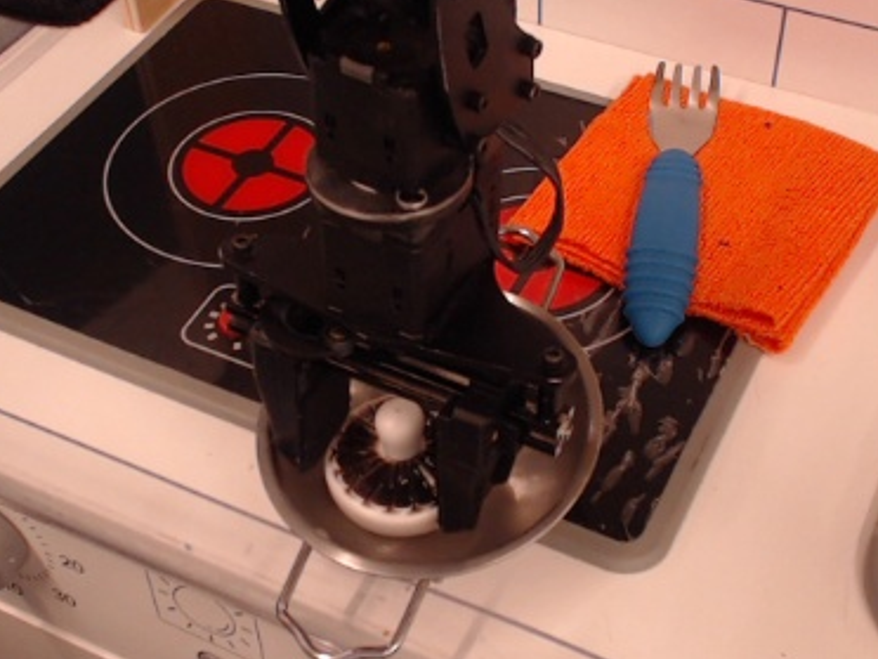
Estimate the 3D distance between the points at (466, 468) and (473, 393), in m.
0.021
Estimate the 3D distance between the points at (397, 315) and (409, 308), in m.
0.005
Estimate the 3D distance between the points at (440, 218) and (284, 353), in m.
0.073
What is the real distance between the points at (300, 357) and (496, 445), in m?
0.059
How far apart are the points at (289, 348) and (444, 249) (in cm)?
5.8
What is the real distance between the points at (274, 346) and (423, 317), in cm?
4.9
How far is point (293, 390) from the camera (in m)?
0.389
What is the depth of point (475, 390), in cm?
36.7
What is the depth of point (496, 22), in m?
0.314
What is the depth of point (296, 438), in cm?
40.2
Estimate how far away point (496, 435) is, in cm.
36.6
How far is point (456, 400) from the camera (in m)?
0.371
